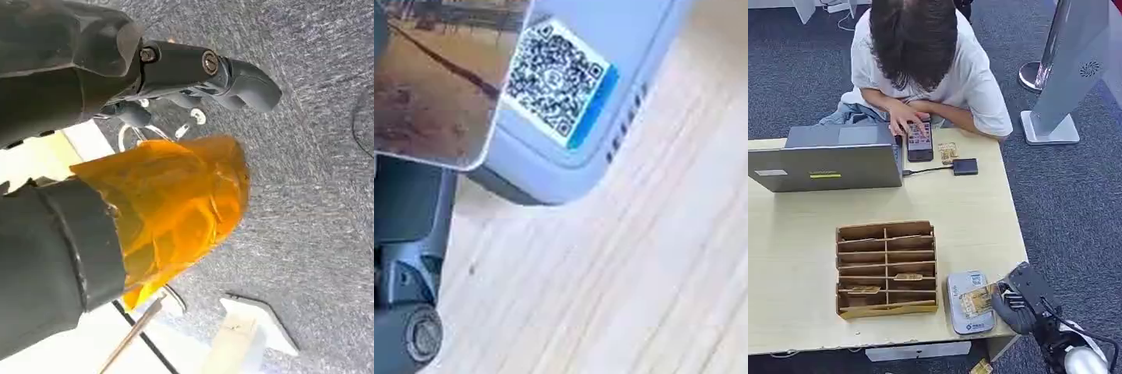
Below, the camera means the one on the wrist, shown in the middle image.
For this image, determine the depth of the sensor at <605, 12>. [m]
Estimated at 0.186 meters.

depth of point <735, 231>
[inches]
Its depth is about 9.9 inches.

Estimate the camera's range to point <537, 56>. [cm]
17.6 centimeters from the camera.

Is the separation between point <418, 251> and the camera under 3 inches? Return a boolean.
false

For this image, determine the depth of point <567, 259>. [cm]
About 21.7 centimeters from the camera.

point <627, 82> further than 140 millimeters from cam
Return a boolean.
true

